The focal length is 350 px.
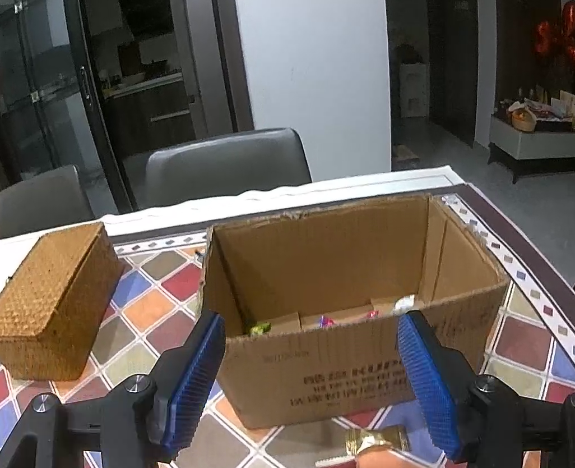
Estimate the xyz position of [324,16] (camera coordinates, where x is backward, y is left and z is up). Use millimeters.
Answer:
(-1139, -129, 840)

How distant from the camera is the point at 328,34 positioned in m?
1.18

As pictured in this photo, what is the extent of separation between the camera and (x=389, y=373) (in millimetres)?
254

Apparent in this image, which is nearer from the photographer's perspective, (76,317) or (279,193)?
(76,317)

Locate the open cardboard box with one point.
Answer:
(349, 296)

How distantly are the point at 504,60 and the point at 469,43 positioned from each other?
47.7 centimetres

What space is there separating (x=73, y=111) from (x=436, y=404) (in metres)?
1.89

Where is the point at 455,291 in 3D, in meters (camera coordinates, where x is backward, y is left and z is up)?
(-0.308, -0.165, -0.058)

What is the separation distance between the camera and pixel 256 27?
115.4 centimetres

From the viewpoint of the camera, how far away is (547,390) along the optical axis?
260mm

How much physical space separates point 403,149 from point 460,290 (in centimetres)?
187.2

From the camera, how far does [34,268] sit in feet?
1.40

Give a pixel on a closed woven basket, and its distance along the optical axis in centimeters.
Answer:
(50, 302), 35.8 centimeters

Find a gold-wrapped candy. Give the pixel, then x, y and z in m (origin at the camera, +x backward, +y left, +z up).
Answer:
(380, 440), at (-0.262, -0.081, -0.186)

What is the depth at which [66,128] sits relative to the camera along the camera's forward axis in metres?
1.46

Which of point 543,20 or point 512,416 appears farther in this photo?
point 543,20

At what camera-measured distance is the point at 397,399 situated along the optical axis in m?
0.29

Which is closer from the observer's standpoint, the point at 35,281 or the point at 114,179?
the point at 35,281

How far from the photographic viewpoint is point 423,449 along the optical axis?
25.3 cm

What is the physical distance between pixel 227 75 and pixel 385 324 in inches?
51.38
